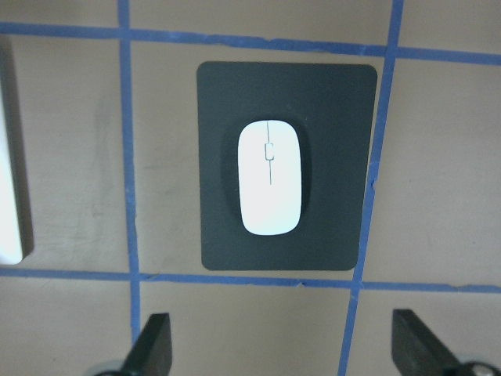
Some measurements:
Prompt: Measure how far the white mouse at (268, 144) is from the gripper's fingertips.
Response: It measures 19.6 cm.

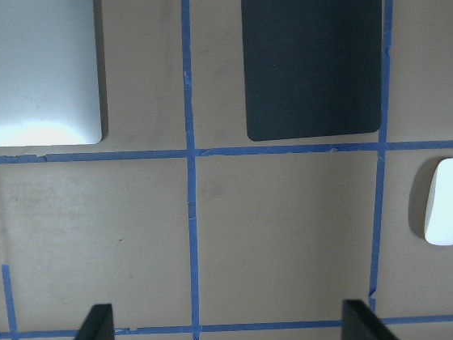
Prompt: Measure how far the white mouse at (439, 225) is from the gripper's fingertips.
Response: It measures 43.7 cm.

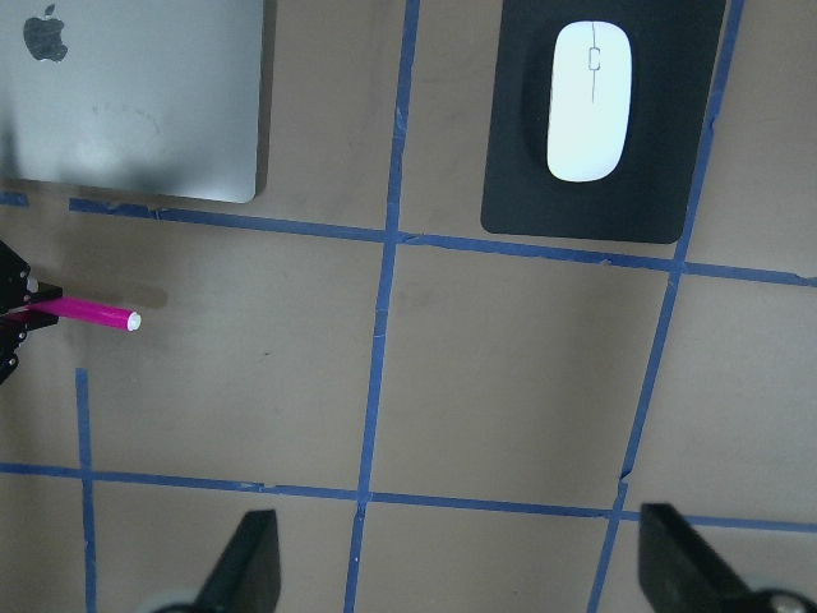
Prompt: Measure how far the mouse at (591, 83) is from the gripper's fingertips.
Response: It measures 36.3 cm.

